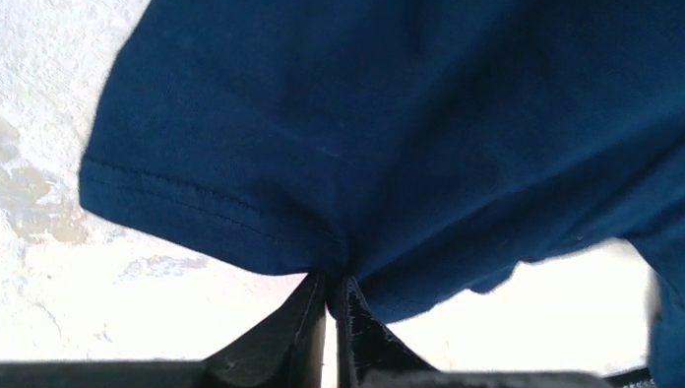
In terms of distance to the camera, between pixel column 664, row 165 and pixel column 313, row 347 the larger belongs to pixel column 664, row 165.
In terms of distance to the camera, between pixel column 319, row 184 and pixel column 125, row 71 the larger belongs to pixel column 319, row 184.
In terms of distance to the camera, between pixel column 638, row 55 and pixel column 134, row 293 the larger belongs to pixel column 134, row 293.
